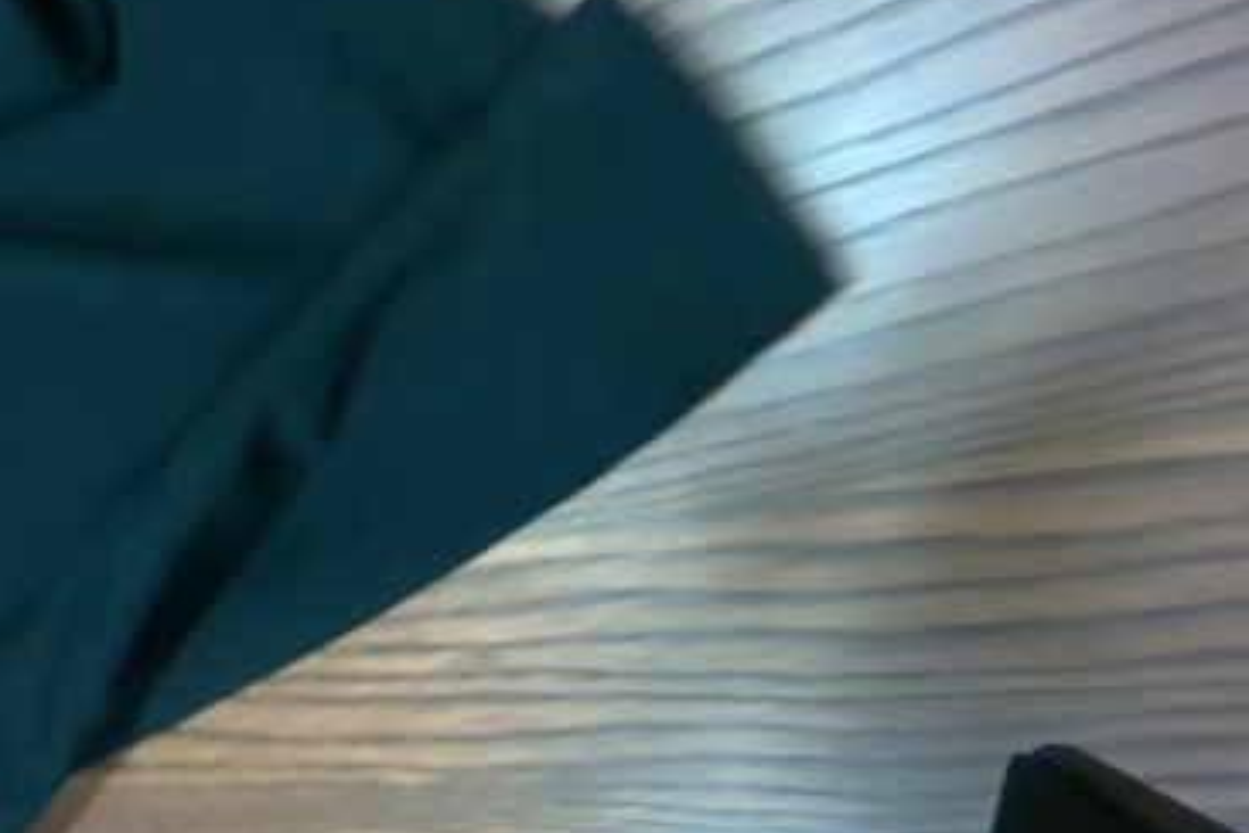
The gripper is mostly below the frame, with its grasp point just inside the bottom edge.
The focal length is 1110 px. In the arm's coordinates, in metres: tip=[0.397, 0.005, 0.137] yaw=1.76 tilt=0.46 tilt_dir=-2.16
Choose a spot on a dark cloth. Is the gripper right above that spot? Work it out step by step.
Dark cloth: at (104, 264)
Going straight down, the gripper lands at: (715, 487)
Offset right in the image ≈ -0.156 m
Offset up in the image ≈ 0.046 m
Image right, in the arm's axes = (cos(yaw), sin(yaw)) = (cos(1.76), sin(1.76)) = (-0.188, 0.982)
Image up, in the arm's axes = (-sin(yaw), cos(yaw)) = (-0.982, -0.188)
Move = offset right * image right + offset up * image up = -0.156 * (-0.188, 0.982) + 0.046 * (-0.982, -0.188) = (-0.016, -0.162) m
New position = tip + move = (0.397, 0.005) + (-0.016, -0.162) = (0.381, -0.157) m
Length of the move = sqrt((-0.016)^2 + (-0.162)^2) = 0.163 m
Lined up (within 0.02 m)? 0.163 >= 0.02, so no
